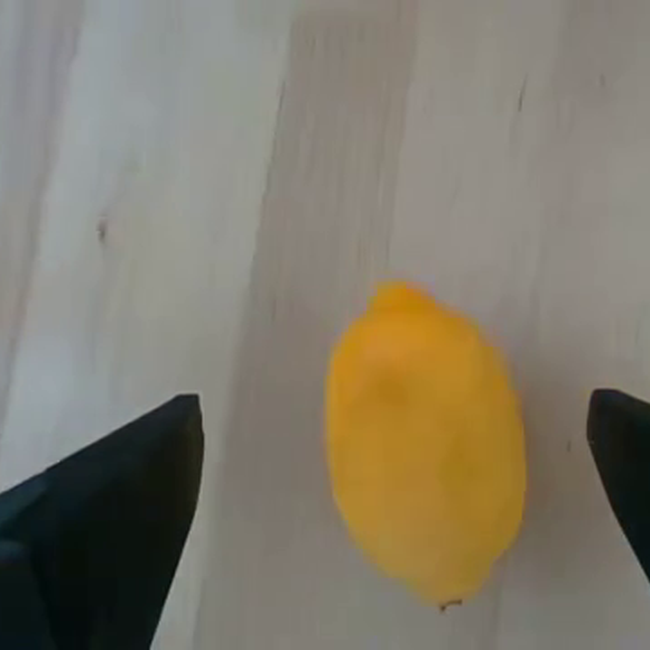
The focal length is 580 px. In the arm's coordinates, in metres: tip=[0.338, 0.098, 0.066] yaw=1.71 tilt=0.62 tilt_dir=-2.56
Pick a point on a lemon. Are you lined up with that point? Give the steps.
Lemon: at (425, 443)
Where the gripper would land if lowered straight down: (424, 428)
Offset right in the picture ≈ 0.000 m
Offset up in the picture ≈ -0.003 m
Picture right, in the arm's axes = (cos(yaw), sin(yaw)) = (cos(1.71), sin(1.71)) = (-0.139, 0.990)
Picture up, in the arm's axes = (-sin(yaw), cos(yaw)) = (-0.990, -0.139)
Move = offset right * picture right + offset up * picture up = 0.000 * (-0.139, 0.990) + (-0.003) * (-0.990, -0.139) = (0.003, 0.000) m
New position = tip + move = (0.338, 0.098) + (0.003, 0.000) = (0.341, 0.098) m
Distance to move = sqrt(0.003^2 + 0.000^2) = 0.003 m
Lined up (within 0.02 m)? 0.003 < 0.02, so yes
